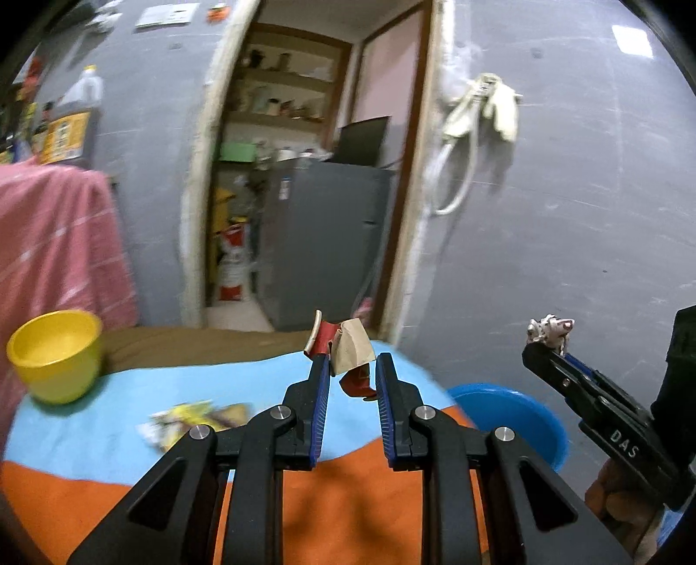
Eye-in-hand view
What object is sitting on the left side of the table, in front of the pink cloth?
A yellow bowl
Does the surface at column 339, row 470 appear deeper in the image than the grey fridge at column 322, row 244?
nope
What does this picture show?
Black gripper jaws reach over a blue and orange surface in a grey-walled room, with a doorway leading to shelves and a fridge behind.
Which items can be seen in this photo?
Yellow bowl, blue basin, grey fridge, gloves, pink cloth, grippers
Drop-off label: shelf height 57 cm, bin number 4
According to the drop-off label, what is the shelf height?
57 cm
